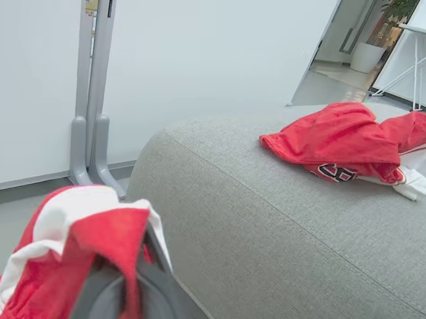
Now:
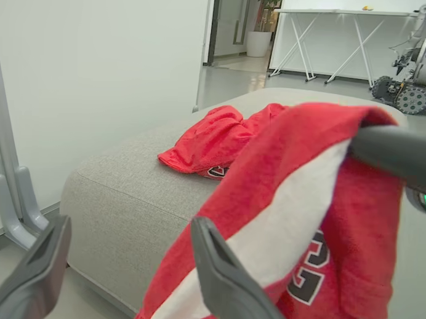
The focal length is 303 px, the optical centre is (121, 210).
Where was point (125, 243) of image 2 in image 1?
[201, 218]
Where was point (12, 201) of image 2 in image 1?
[84, 147]
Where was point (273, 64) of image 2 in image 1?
[378, 84]
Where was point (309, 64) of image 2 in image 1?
[420, 94]
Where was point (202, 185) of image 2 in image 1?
[307, 180]
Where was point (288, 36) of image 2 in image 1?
[405, 57]
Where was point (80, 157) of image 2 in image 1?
[160, 122]
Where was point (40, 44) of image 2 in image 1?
out of view
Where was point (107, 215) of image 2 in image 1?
[189, 184]
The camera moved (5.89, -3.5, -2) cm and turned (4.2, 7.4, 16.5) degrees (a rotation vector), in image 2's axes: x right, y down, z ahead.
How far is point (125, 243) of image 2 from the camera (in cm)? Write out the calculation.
Match in image 1: (201, 218)
Lens distortion: small
With the camera's turn undone = (201, 218) rotated by (-4.2, -7.4, -16.5) degrees = (163, 222)
Disparity in x = 163 - 125 = 38 px
Pixels from centre = 163 - 121 = 42 px
Depth = (focal length * move right - pixels from centre * move ahead) / disparity = (303 * 5.89 - 42 * (-2)) / 38 = (1784.67 - (-84)) / 38 = 1868.67 / 38 = 49.2 cm
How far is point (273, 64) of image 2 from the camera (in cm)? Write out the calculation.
Match in image 1: (378, 84)
Lens distortion: too large to triangulate
Depth: about 357.0 cm
